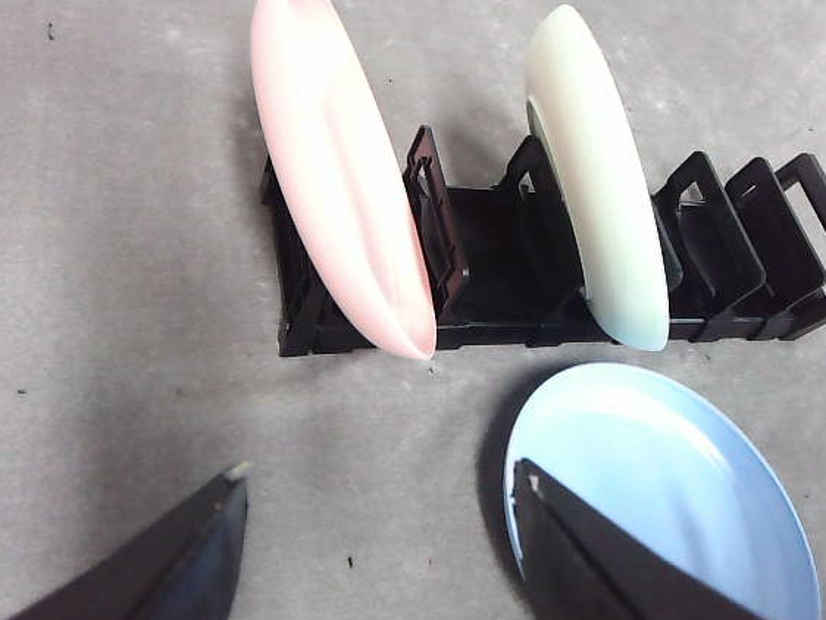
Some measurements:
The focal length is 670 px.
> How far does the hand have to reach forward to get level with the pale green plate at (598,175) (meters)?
Something like 0.198 meters.
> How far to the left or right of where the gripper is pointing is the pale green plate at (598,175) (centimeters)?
It's 9.6 centimeters right.
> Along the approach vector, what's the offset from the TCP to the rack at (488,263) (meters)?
Looks like 0.324 meters.
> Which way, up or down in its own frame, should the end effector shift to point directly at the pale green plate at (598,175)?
It's up.
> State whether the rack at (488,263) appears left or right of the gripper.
I'd say right.
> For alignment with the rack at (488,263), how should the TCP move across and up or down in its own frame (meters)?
Shift 0.070 meters right and 0.048 meters down.
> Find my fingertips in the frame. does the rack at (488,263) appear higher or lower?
In the frame, the rack at (488,263) appears higher than the fingertips.
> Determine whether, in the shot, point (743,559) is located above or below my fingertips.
Point (743,559) appears below the fingertips in the shot.
